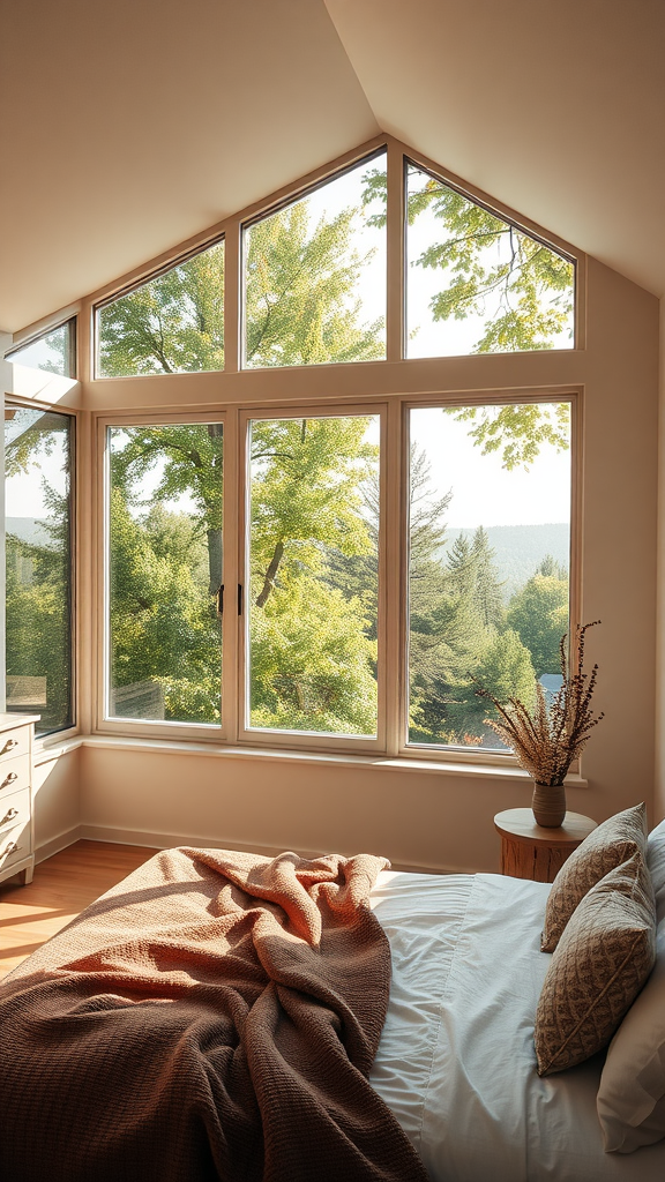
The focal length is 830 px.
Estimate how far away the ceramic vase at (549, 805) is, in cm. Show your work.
Endpoints: (548, 785), (548, 827)
Physical size ≈ 16.1 cm
Size in the image = 827 - 785 = 42 px
Depth = focal length * physical size / size in the image = 830 * 16.1 / 42 = 318.2 cm
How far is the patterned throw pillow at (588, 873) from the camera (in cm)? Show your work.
Endpoints: (642, 803), (543, 950)
Physical size ≈ 43.1 cm
Size in the image = sqrt((642 - 543)^2 + (950 - 803)^2) = 177 px
Depth = focal length * physical size / size in the image = 830 * 43.1 / 177 = 202.1 cm
